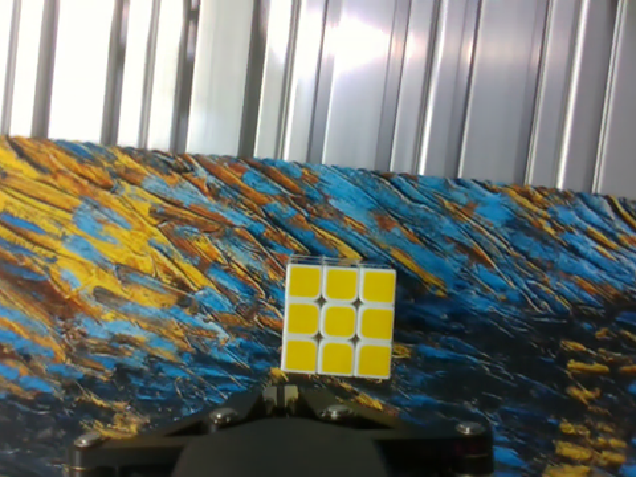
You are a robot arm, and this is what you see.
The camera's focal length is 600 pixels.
From this vantage point, how far off is the point at <615, 138> in centimeters? Roughly is fine.
35 cm
Estimate the distance from the camera to the point at <123, 351>. Use centimeters. Roughly is fine.
34 cm
From the point at <592, 180>, how far is the point at <439, 236> in centimeters? Roughly is fine.
9 cm
If I'm looking through this camera, how far away is the point at <72, 163> in centimeters? Roughly is fine.
34 cm
So how far away from us is the point at <439, 236> in this picture in centimeters? Roughly is fine.
35 cm
